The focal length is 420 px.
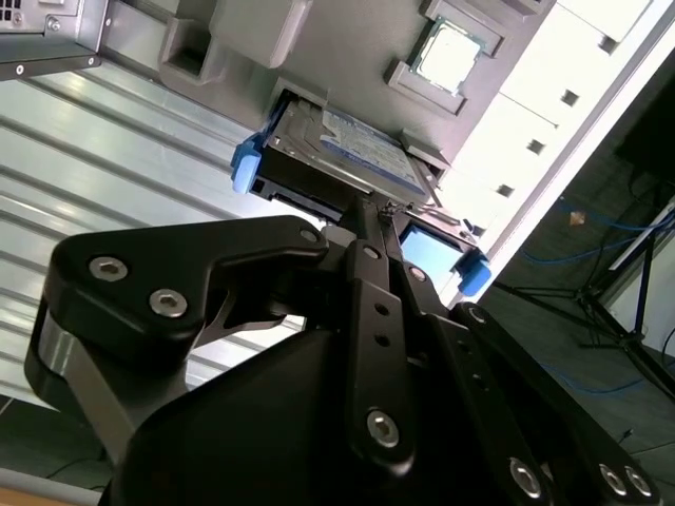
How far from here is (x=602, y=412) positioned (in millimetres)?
1590

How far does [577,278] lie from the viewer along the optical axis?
4.164 feet

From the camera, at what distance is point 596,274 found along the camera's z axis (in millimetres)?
1253

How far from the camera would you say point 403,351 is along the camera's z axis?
0.273 ft

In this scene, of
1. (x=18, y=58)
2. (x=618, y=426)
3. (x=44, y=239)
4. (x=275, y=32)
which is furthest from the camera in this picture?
(x=618, y=426)

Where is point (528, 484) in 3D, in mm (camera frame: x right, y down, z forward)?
(30, 36, 63)

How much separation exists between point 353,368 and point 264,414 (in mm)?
17

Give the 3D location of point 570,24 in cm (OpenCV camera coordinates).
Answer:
(15.7, -15.2, 27.7)

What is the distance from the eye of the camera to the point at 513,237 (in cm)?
35.3

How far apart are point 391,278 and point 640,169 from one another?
1.296 m

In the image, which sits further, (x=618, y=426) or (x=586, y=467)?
(x=618, y=426)

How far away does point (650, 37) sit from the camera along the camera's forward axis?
282mm

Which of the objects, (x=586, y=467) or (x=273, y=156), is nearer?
(x=586, y=467)

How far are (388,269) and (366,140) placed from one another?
146 mm

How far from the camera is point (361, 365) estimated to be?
0.074m

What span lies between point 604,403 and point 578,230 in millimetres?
800

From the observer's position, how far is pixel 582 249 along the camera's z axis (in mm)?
1227

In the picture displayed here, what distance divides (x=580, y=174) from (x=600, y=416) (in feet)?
3.418

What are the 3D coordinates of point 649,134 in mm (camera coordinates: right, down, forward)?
(808, -300, 1065)

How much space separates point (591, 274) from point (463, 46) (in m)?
1.232

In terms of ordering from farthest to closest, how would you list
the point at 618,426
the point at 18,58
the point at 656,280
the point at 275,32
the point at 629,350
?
the point at 618,426 → the point at 656,280 → the point at 629,350 → the point at 18,58 → the point at 275,32

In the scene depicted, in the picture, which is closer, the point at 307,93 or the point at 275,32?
the point at 275,32

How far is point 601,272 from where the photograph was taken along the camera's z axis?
1248 millimetres
